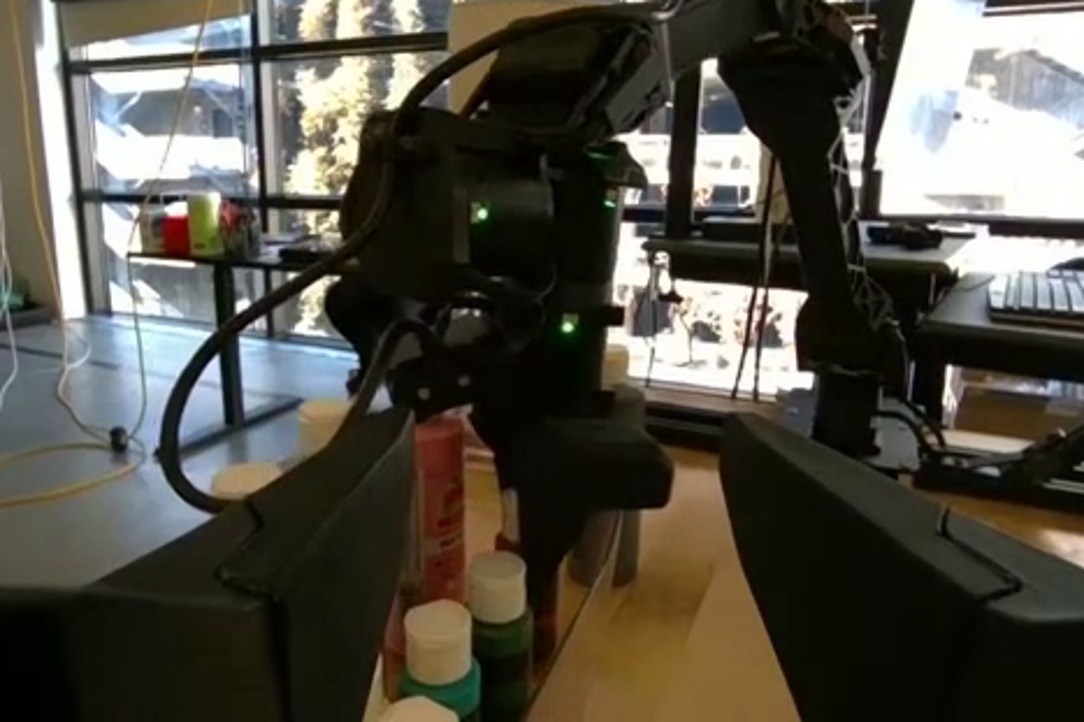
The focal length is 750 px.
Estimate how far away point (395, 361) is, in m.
0.36
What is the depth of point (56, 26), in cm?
441.4
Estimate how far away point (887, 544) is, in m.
0.07
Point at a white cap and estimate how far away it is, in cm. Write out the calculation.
Location: (435, 621)
Opposite edges: (407, 643), (470, 643)
Apparent span = 470 - 407 = 63 px
True span ≈ 2.5 cm
Depth = focal length × true span / apparent span = 750 × 2.5 / 63 = 29.8 cm
